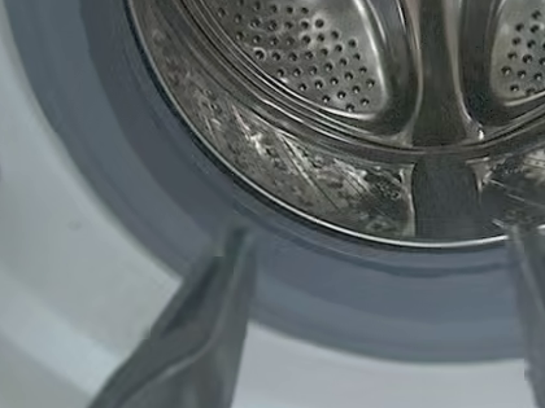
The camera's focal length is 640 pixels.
From the spot at pixel [271, 62] to the drum at [348, 17] it is 3.9 in.
The spot at pixel [79, 374] and the spot at pixel [178, 210] are 4.4 in apart.
The depth at the drum at [348, 17] is 24.9 in.
The depth of the spot at pixel [178, 210] is 11.9 in.
The image puts the spot at pixel [43, 346] at a depth of 13.6 in.
